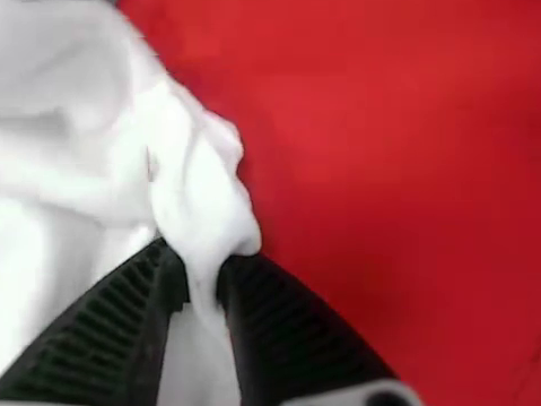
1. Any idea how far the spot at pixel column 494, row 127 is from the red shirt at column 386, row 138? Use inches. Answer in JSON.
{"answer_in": 1.0}
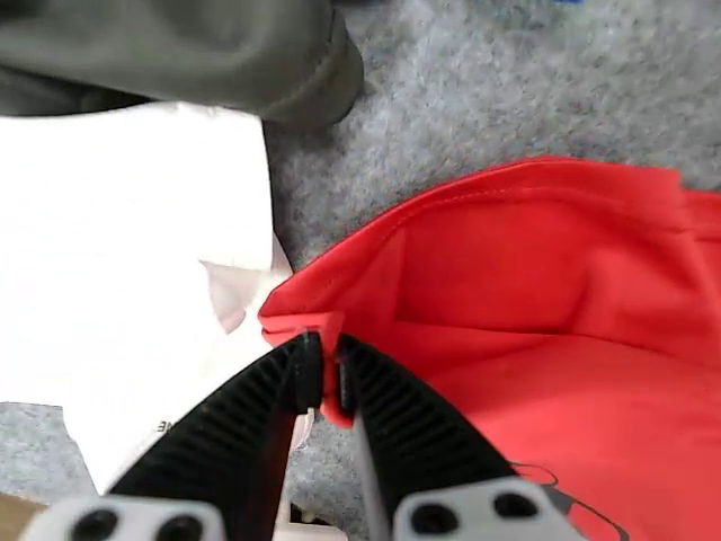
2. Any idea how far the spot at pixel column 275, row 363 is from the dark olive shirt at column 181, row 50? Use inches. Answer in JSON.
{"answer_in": 2.9}
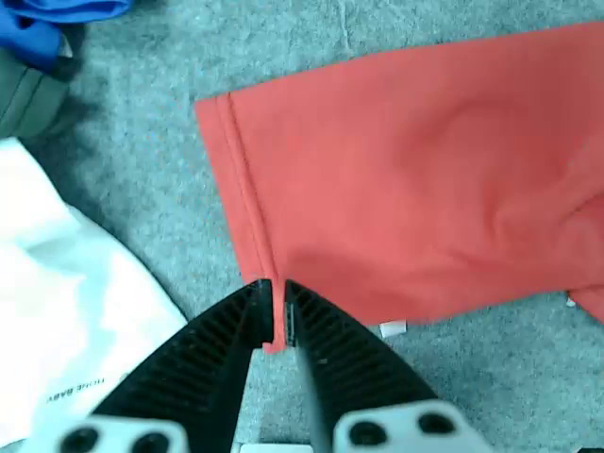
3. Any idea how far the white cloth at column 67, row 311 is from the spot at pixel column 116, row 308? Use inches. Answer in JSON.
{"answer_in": 0.9}
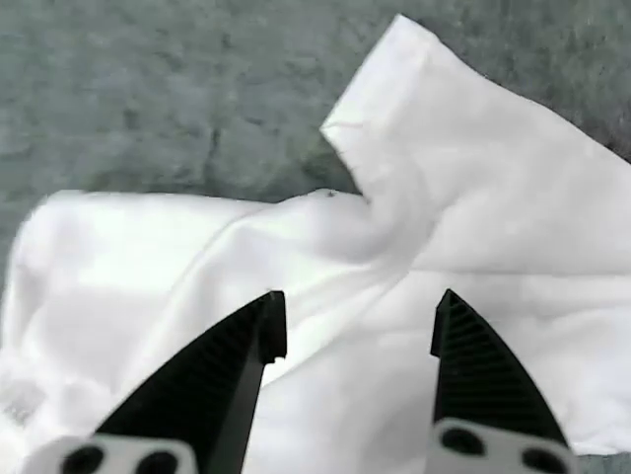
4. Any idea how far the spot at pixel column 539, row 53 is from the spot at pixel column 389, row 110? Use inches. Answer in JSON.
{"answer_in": 2.5}
